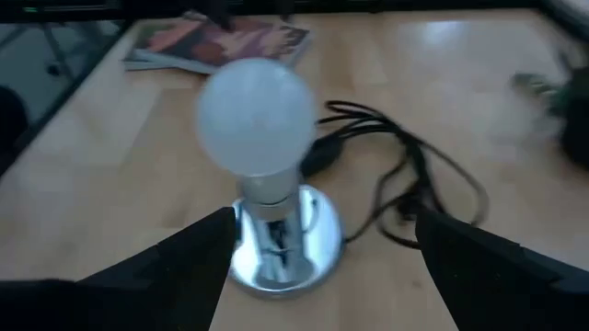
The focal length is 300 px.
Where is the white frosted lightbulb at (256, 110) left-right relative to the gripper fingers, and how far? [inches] left 1.1 inches
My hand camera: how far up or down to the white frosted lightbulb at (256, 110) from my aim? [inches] up 1.2 inches
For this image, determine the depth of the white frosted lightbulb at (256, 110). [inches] approx. 5.4 inches
